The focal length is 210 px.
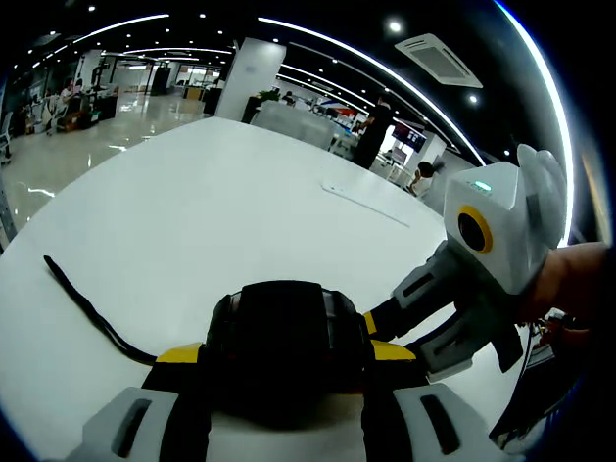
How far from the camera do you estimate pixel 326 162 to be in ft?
2.321

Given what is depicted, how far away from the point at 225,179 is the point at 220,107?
18.180ft

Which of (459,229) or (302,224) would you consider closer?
(459,229)

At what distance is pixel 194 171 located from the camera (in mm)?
305

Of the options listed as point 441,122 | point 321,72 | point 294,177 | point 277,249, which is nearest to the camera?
point 277,249

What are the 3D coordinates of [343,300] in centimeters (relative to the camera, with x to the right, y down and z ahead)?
(1.7, 3.4, 9.5)

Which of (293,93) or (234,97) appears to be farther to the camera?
(293,93)

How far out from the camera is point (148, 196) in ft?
0.691

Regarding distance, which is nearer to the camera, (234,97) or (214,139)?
(214,139)

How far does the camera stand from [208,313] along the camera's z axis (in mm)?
141

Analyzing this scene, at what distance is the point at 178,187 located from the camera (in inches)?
9.95

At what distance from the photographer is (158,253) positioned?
0.160 metres

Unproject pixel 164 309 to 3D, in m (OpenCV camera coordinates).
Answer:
(-0.111, 0.060, 0.123)

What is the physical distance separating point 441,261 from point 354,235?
0.210 metres

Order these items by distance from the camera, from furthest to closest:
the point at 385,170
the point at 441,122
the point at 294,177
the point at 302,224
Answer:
the point at 441,122 > the point at 385,170 > the point at 294,177 > the point at 302,224

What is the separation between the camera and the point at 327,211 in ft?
1.230

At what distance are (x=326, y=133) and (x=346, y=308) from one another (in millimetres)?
1262

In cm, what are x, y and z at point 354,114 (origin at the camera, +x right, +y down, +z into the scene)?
(144.4, -357.6, 549.9)

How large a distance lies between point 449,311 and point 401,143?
6.421 m

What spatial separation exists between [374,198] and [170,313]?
58.6cm

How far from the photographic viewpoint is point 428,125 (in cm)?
517.2

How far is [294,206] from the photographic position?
34.1cm

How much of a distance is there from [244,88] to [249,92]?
6.98 inches
